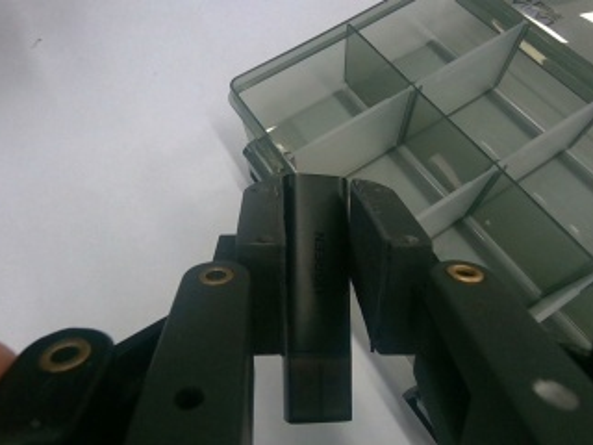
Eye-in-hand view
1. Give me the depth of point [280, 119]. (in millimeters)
216
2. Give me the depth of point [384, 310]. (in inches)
3.1
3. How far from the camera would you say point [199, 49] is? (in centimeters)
24.5
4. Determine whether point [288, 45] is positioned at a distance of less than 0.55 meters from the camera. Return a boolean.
true
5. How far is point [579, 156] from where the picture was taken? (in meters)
0.196
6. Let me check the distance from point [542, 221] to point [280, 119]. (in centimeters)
13.2
